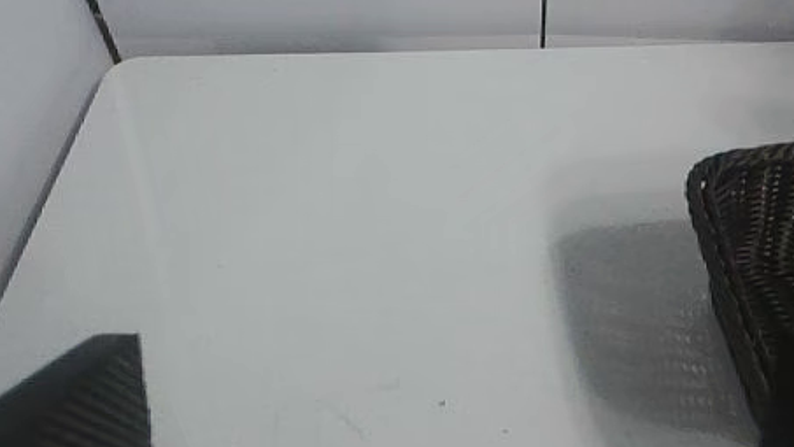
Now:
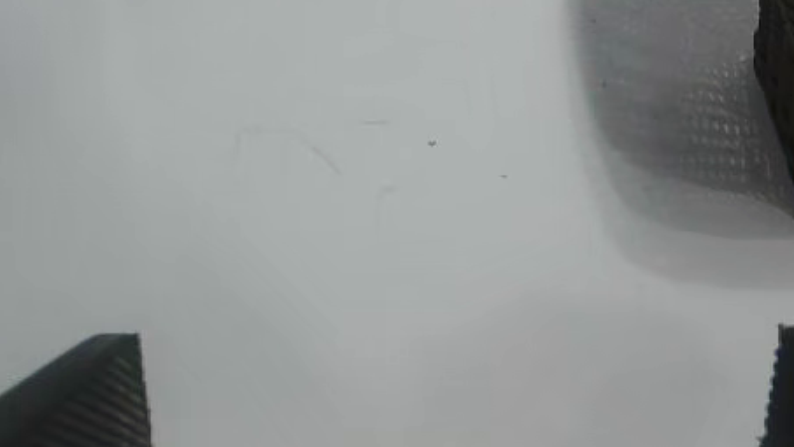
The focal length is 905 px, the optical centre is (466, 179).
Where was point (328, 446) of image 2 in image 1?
out of view
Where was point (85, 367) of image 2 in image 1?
on the gripper
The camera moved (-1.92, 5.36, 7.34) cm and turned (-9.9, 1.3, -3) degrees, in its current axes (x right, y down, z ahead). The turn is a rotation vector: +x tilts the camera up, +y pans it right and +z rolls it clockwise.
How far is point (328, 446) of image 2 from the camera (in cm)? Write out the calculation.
Match in image 1: out of view, so can't triangulate
Depth ~ 38.7 cm
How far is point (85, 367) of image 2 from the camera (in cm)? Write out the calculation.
Match in image 1: it moves with the camera, so can't triangulate
Depth ~ 10.4 cm
